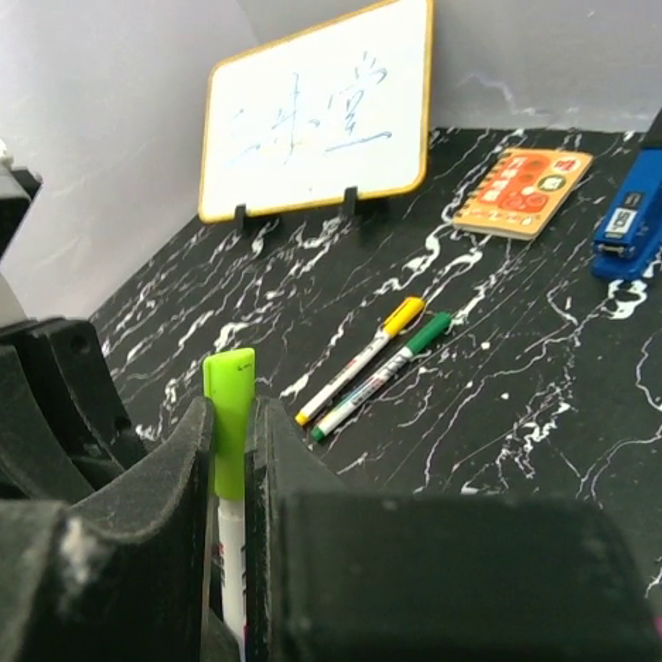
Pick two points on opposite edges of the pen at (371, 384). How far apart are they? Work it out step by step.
True size ≈ 14.3 cm
Edges: (313, 438), (449, 314)
Apparent size = sqrt((449 - 313)^2 + (438 - 314)^2) = 184 px
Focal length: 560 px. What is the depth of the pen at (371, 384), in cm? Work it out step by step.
Depth = focal length * true size / apparent size = 560 * 14.3 / 184 = 43.5 cm
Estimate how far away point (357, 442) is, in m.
0.408
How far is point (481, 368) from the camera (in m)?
0.398
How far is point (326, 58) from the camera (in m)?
0.617
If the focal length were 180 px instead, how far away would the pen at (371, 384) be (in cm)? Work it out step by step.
Depth = focal length * true size / apparent size = 180 * 14.3 / 184 = 14.0 cm
